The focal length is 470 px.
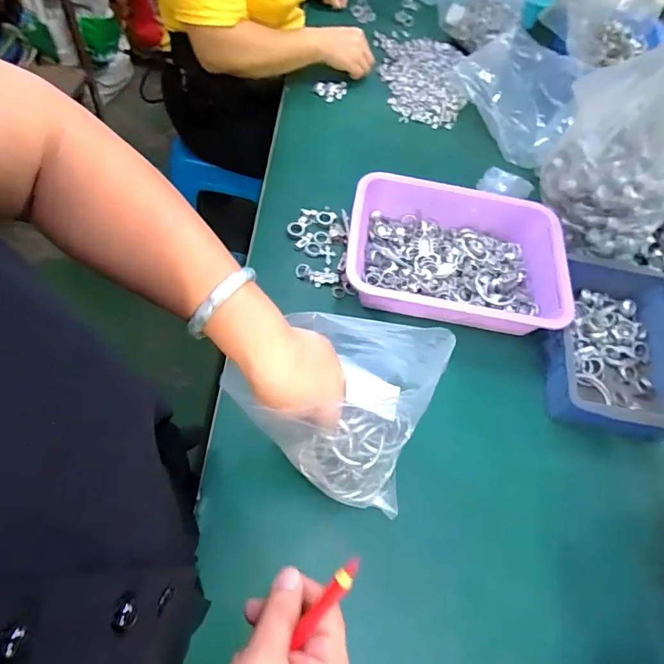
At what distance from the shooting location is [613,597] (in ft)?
1.695

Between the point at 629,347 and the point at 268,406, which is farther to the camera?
the point at 629,347

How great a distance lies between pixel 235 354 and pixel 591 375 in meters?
0.519

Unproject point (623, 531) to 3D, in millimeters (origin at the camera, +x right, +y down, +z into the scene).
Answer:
(342, 234, 557)

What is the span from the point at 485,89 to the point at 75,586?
3.059 feet

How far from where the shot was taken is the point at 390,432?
475 mm

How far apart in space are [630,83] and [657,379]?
1.335 ft

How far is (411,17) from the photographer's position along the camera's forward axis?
1.058 metres

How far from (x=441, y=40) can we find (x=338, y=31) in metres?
0.290

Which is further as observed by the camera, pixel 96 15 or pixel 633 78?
pixel 96 15

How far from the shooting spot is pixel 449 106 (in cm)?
90.1

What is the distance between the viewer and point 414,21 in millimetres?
1058

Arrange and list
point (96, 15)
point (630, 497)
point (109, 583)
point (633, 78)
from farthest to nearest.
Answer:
point (96, 15), point (633, 78), point (630, 497), point (109, 583)

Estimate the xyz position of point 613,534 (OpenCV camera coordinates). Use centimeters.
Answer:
(33.0, 23.7, 55.6)

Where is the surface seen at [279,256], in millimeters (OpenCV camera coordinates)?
(-77, -111, 693)

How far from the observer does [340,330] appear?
42.1 cm

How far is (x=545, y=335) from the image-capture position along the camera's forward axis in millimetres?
651

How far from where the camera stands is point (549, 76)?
2.985 ft

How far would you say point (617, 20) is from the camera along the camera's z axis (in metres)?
1.001

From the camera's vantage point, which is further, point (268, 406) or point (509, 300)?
point (509, 300)

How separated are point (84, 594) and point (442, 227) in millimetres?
673

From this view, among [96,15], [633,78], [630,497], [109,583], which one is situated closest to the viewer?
[109,583]

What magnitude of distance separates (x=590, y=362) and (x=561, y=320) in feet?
0.333
